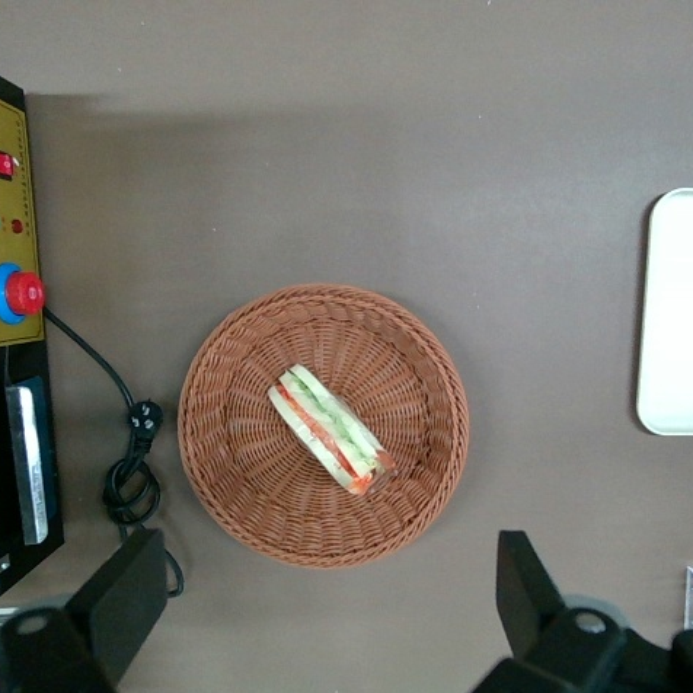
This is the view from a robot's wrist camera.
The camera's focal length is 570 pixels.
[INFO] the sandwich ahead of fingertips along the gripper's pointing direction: 359 millimeters
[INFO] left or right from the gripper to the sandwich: Left
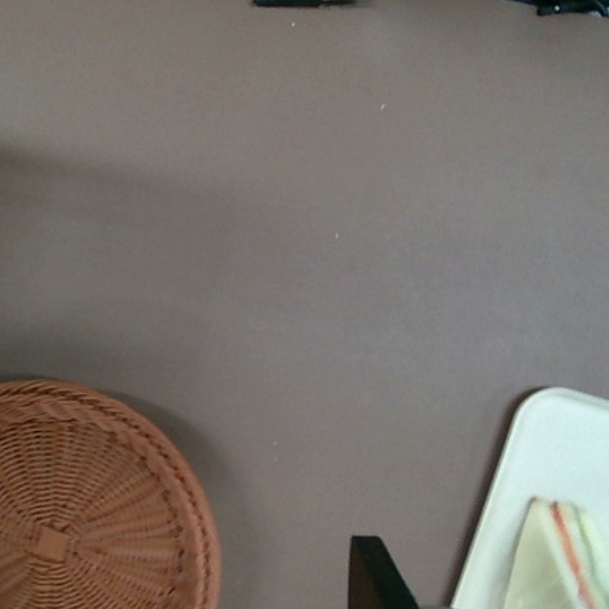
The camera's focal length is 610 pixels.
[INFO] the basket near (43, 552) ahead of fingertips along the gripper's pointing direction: 345 millimeters
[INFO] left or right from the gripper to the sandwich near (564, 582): Right
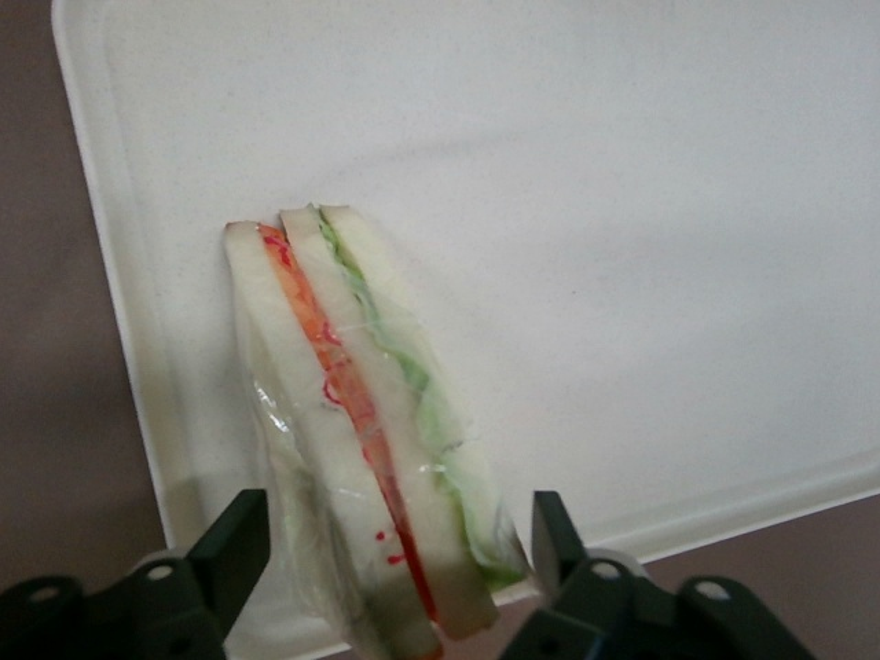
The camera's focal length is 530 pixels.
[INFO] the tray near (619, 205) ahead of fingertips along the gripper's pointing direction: 86 millimeters
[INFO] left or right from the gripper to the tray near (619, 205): Right
